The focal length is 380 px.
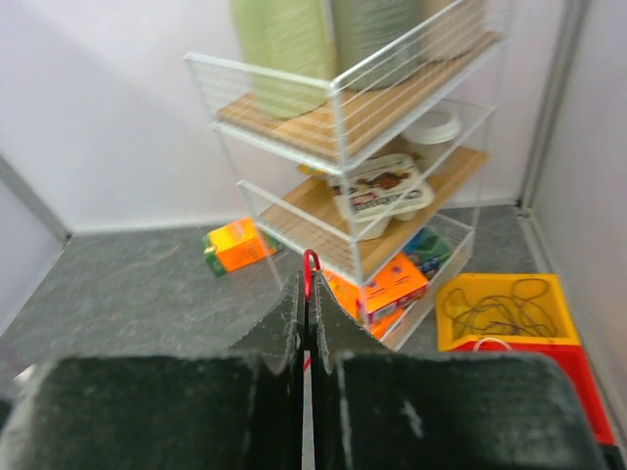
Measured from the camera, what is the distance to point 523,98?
0.68m

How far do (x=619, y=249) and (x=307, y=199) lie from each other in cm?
43.9

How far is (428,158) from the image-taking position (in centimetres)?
49.9

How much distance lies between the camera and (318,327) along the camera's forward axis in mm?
90

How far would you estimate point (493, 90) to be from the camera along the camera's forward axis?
2.231ft

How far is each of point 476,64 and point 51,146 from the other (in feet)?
2.95

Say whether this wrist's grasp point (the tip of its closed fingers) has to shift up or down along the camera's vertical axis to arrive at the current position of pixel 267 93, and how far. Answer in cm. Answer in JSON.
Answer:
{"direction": "up", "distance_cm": 15.3}

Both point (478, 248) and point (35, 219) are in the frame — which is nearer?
point (478, 248)

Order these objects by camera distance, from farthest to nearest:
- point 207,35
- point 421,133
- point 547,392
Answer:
point 207,35
point 421,133
point 547,392

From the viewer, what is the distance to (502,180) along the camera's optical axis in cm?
80.8

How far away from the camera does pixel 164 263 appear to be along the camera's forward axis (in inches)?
34.81

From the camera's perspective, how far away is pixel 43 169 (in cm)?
92.2

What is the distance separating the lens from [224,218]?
3.153 feet

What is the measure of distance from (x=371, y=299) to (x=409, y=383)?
518 mm

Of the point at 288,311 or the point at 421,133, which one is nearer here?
the point at 288,311

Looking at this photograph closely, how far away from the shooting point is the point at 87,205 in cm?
98.8

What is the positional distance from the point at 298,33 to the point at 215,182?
59.8 centimetres

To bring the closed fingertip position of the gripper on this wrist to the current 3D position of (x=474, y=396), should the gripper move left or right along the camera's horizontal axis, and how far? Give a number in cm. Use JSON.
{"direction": "right", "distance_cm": 1.6}

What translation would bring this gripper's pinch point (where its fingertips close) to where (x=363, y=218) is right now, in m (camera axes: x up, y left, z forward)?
(0.037, -0.061, 0.280)

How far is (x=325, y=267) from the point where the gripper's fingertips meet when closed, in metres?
0.31

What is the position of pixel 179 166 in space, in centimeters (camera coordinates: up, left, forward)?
(15.7, 30.1, 87.1)

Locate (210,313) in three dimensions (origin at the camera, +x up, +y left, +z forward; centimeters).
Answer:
(-15.4, 20.1, 75.5)

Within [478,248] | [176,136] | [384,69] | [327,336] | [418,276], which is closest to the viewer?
[327,336]

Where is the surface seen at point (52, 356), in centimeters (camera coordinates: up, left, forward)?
(-24.2, 51.7, 75.4)

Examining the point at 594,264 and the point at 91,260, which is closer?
the point at 594,264

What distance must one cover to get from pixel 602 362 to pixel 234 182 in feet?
2.51

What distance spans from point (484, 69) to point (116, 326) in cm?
85.3
